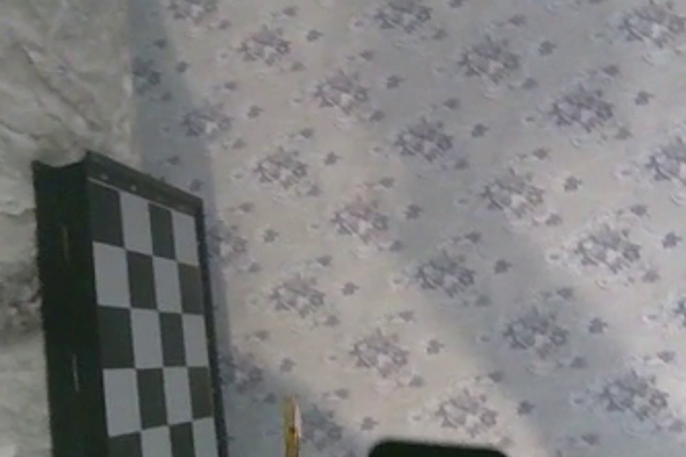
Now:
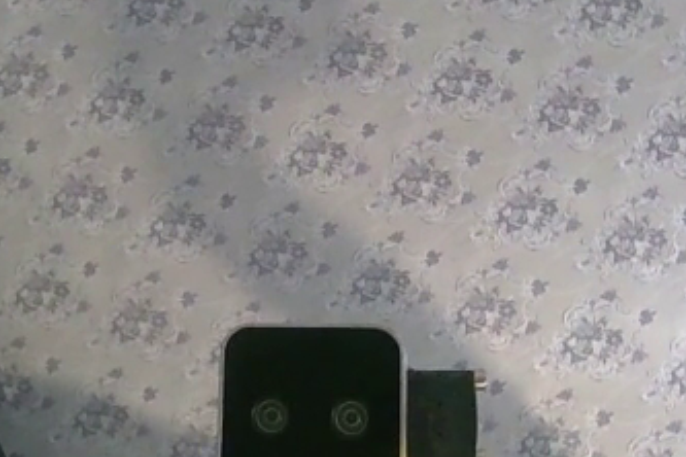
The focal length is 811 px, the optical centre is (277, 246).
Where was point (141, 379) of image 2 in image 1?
[364, 407]
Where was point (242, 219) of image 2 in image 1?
[511, 288]
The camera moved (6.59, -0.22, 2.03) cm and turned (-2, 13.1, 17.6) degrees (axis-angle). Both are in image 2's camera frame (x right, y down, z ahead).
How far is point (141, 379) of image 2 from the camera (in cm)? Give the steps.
Same point in image 1: (364, 407)
Lens distortion: small
Corrected for the turn = (364, 407) rotated by (2, -13.1, -17.6) degrees = (221, 372)
Disparity in x = 221 - 141 = 80 px
Pixels from centre = 221 - 277 = -56 px
Depth = (focal length * move right - pixels from centre * move ahead) / disparity = (811 * 6.59 - (-56) * 2.03) / 80 = (5344.49 - (-113.68)) / 80 = 5458.17 / 80 = 68.2 cm
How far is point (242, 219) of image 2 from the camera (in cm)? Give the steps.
Same point in image 1: (511, 288)
Lens distortion: small
Corrected for the turn = (511, 288) rotated by (2, -13.1, -17.6) degrees = (320, 217)
Disparity in x = 320 - 242 = 78 px
Pixels from centre = 320 - 277 = 43 px
Depth = (focal length * move right - pixels from centre * move ahead) / disparity = (811 * 6.59 - 43 * 2.03) / 78 = (5344.49 - 87.29) / 78 = 5257.2 / 78 = 67.4 cm
